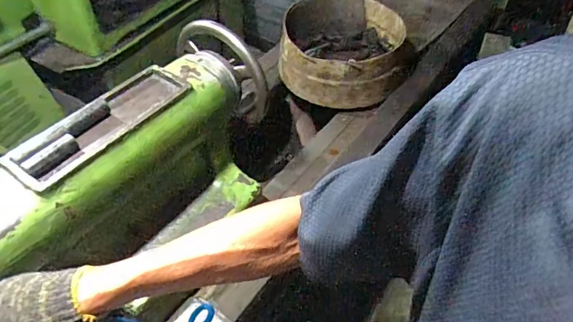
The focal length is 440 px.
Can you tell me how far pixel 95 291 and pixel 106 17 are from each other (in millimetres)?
1476

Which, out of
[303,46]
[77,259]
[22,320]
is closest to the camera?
[22,320]

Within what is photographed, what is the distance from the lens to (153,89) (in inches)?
25.48

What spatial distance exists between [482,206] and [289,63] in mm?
777

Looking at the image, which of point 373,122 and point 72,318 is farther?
point 373,122

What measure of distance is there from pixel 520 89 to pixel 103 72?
1.647m

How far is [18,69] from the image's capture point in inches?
60.70

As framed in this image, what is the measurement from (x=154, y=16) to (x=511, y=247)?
1.680 m

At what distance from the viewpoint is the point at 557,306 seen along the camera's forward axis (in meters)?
0.222

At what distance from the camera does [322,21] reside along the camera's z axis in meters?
1.136

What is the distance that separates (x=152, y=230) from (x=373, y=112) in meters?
0.587

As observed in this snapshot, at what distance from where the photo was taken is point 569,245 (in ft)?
0.707

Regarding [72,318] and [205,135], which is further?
[205,135]

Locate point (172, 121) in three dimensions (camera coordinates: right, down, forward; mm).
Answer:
(-162, -56, 628)

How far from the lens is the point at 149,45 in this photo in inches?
64.65

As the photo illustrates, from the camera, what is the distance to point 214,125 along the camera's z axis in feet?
2.293

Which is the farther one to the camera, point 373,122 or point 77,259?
point 373,122

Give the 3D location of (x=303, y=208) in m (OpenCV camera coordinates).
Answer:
(0.017, 0.048, 0.440)

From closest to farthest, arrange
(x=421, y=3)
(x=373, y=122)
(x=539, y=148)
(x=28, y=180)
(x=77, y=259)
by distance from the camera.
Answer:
1. (x=539, y=148)
2. (x=28, y=180)
3. (x=77, y=259)
4. (x=373, y=122)
5. (x=421, y=3)

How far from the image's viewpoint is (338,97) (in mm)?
1007

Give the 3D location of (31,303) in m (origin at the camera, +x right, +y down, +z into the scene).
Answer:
(-0.226, 0.126, 0.391)

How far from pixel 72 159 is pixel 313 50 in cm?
73.1

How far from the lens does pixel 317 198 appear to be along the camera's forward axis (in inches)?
17.04
